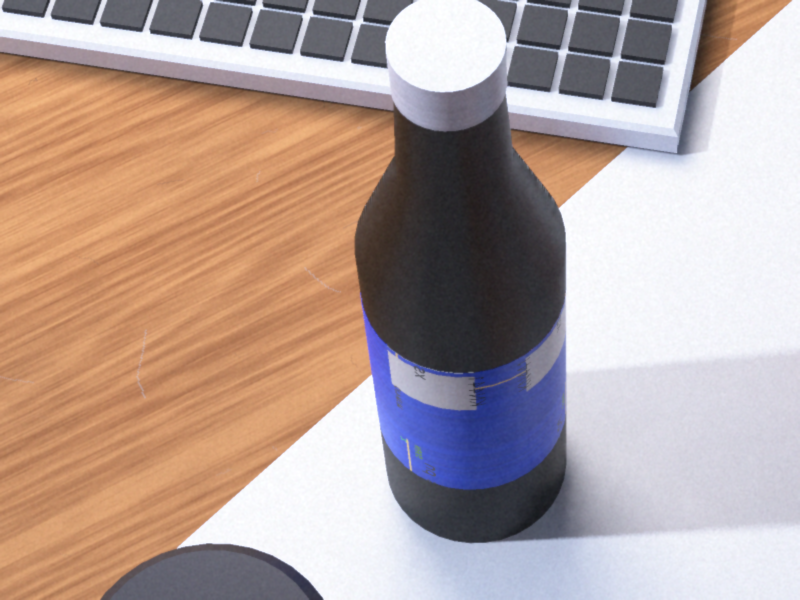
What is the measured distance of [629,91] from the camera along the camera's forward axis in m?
0.84

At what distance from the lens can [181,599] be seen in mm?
650

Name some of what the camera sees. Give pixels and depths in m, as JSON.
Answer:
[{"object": "bottle", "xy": [463, 288], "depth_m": 0.645}]

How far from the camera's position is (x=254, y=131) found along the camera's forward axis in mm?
863

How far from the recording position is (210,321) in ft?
2.70

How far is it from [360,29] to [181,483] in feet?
0.60

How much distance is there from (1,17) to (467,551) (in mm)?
273

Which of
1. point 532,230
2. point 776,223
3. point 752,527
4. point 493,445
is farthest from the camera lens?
point 776,223

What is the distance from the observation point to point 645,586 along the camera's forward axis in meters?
0.76

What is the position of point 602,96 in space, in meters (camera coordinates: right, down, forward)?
(0.072, -0.072, 0.841)

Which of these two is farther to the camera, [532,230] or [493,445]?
[493,445]

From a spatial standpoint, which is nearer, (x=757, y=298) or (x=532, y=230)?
(x=532, y=230)

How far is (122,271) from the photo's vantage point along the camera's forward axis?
835mm

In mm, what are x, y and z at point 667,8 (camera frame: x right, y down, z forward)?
(97, -105, 858)

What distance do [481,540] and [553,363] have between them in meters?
0.10

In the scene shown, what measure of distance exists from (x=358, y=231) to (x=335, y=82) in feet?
0.64

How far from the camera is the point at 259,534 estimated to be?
2.558 feet

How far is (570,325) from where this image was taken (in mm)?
813
